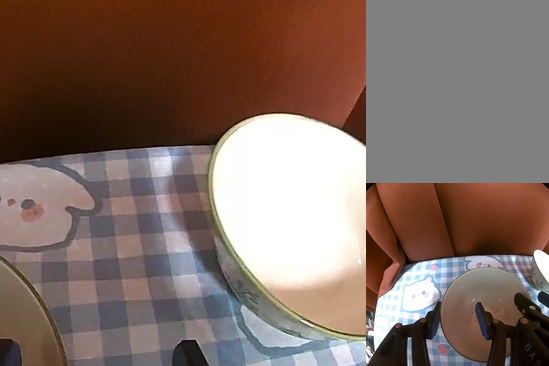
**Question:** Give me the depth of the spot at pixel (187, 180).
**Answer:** 25.2 cm

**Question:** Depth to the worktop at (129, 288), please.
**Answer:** 19.6 cm

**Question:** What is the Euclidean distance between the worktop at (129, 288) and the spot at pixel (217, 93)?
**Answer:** 13.7 cm

